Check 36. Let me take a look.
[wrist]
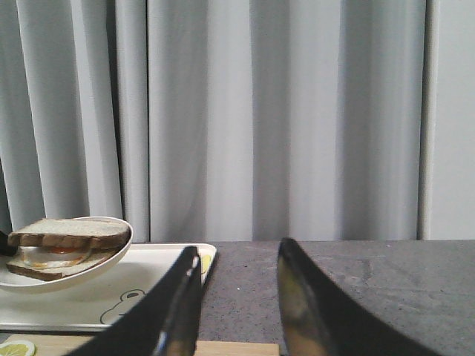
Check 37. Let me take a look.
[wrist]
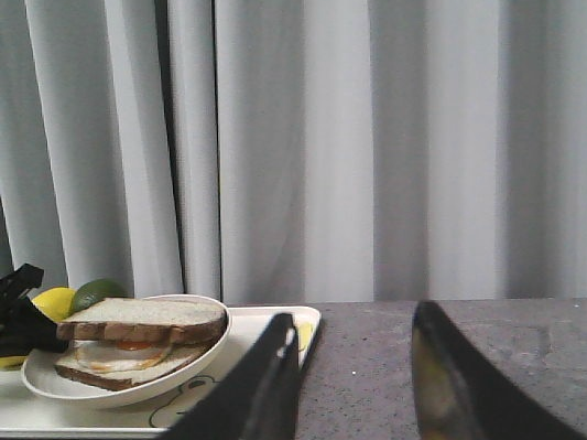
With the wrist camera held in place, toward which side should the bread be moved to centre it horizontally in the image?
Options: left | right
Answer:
right
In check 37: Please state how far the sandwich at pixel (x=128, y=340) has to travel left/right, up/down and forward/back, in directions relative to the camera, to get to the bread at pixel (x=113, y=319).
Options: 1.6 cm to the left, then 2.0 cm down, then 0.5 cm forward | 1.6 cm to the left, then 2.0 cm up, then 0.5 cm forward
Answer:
1.6 cm to the left, then 2.0 cm up, then 0.5 cm forward
